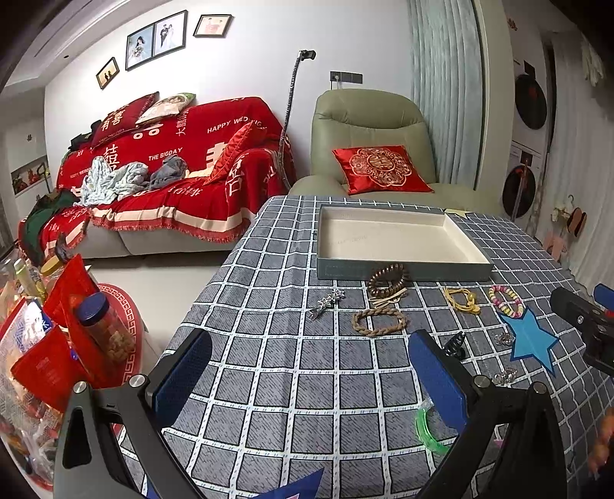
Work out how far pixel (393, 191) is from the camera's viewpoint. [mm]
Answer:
Pixel (393, 191) sits about 970 mm away.
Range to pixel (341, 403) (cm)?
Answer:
Close to 18 cm.
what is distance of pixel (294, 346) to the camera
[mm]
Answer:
Around 240 mm.
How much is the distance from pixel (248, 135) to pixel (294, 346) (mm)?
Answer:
The distance is about 1077 mm.
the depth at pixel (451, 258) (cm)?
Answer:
Pixel (451, 258) sits about 37 cm away.
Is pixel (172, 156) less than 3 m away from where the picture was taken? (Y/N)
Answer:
Y
